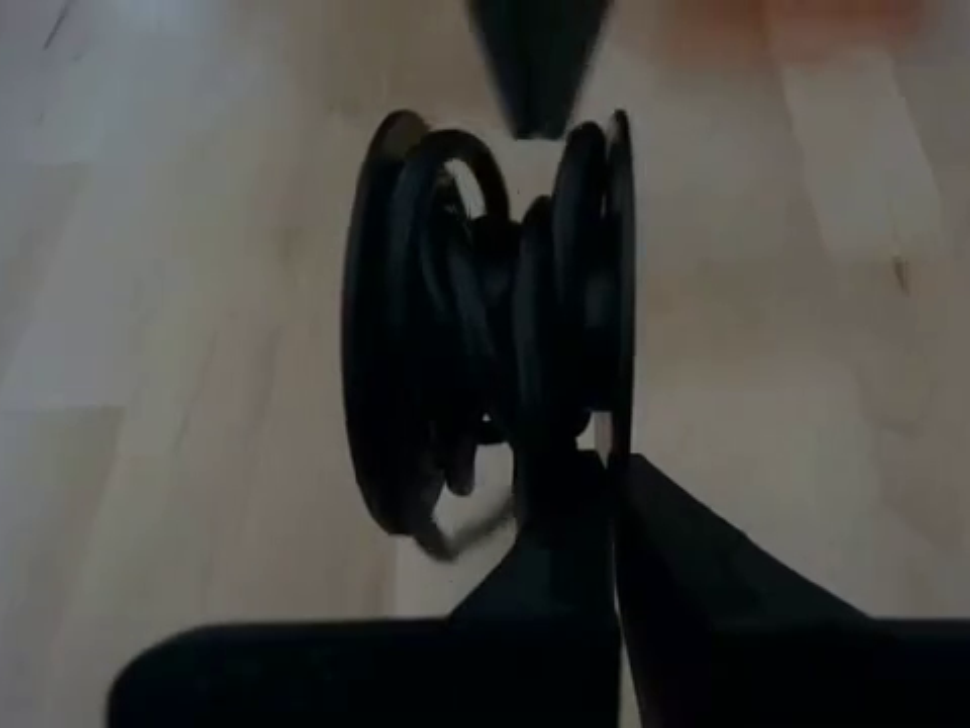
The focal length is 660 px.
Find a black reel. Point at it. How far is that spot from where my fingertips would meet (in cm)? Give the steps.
Where the fingertips would meet: at (614, 484), depth ≈ 11.0 cm
Black reel: at (490, 296), depth ≈ 10.6 cm
Forward = object depth - fingertip depth = 10.6 - 11.0 = -0.4 cm
Right of the fingertips ≈ -2.0 cm
Down from the fingertips ≈ -3.1 cm
Total distance = √(forward² + right² + down²) = √((-0.4)² + (-2.0)² + (-3.1)²) = 3.7 cm
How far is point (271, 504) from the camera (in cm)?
18.2
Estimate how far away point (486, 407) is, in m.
0.107
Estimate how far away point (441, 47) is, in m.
0.269
